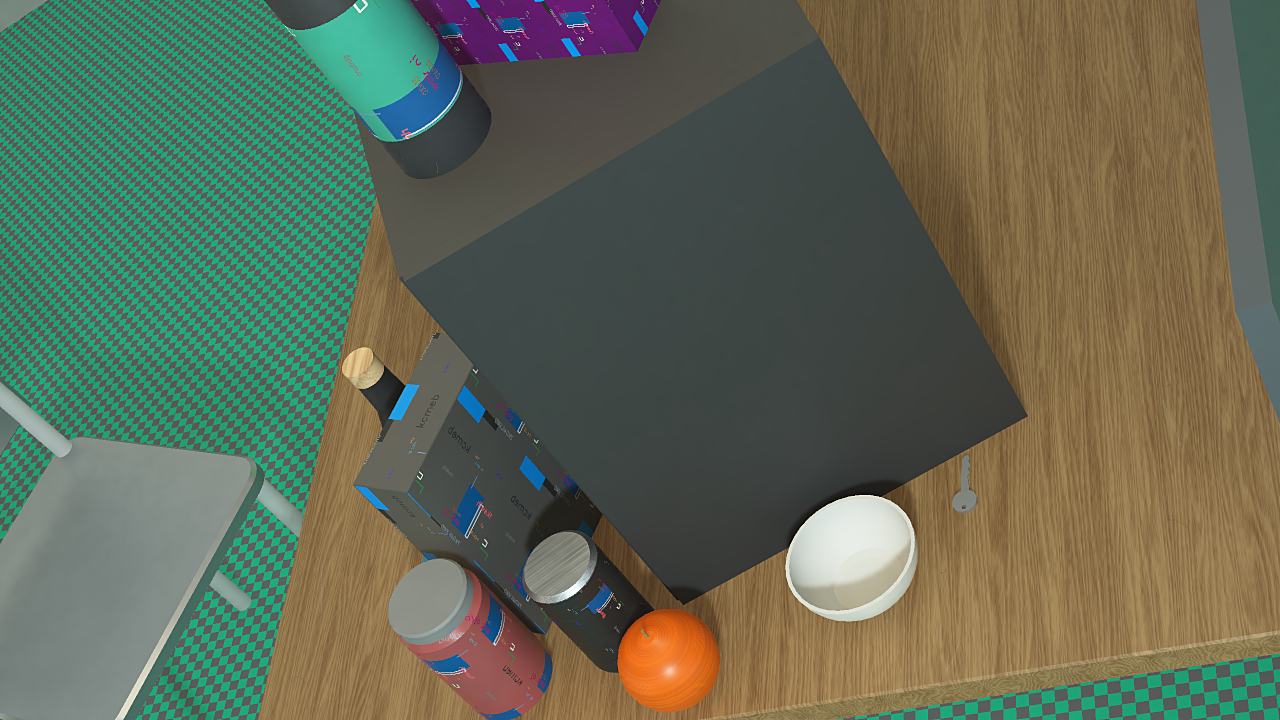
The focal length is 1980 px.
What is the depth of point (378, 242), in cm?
209.8
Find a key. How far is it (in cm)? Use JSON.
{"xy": [965, 492], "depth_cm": 155.5}
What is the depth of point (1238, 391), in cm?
150.0
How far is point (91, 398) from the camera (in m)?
3.777
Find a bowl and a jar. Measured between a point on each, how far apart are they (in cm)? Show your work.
Bowl: at (853, 558), depth: about 156.4 cm
Jar: at (470, 639), depth: about 154.7 cm
Gap across the image: about 30.7 cm
Depth gap = 156.4 - 154.7 = 1.7 cm
Total distance = sqrt(gap across the image^2 + depth gap^2) = sqrt(30.7^2 + 1.7^2) = 30.7 cm
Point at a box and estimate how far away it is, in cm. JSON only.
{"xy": [471, 478], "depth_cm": 157.3}
